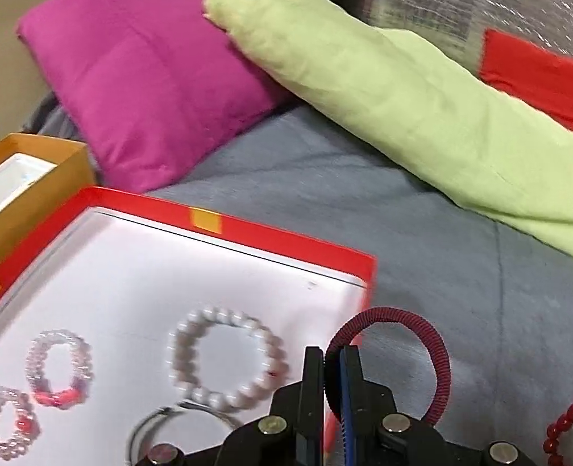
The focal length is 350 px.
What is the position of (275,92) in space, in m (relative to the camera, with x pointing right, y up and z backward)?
(-0.017, 0.181, -0.425)

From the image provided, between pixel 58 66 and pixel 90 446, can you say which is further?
pixel 58 66

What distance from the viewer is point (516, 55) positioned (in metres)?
0.641

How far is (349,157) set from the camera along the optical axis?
1.306 ft

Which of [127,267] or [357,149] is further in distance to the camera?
[357,149]

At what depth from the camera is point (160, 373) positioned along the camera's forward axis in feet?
0.595

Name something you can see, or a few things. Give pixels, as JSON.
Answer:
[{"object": "maroon bangle", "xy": [396, 360]}]

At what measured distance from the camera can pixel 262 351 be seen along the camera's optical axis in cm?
19.2

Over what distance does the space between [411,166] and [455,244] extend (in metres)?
0.104

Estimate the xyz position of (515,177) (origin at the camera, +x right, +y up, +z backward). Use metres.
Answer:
(0.249, 0.068, -0.322)

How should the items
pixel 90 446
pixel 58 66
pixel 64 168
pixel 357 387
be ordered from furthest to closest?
1. pixel 58 66
2. pixel 64 168
3. pixel 90 446
4. pixel 357 387

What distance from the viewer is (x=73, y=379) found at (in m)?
0.172

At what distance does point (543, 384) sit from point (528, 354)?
2.8 centimetres

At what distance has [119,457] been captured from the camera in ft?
0.460

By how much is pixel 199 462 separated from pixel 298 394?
0.036 metres

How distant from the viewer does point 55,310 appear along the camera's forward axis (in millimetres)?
212

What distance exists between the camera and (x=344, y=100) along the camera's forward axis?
13.72 inches

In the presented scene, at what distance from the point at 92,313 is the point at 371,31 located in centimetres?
44.7
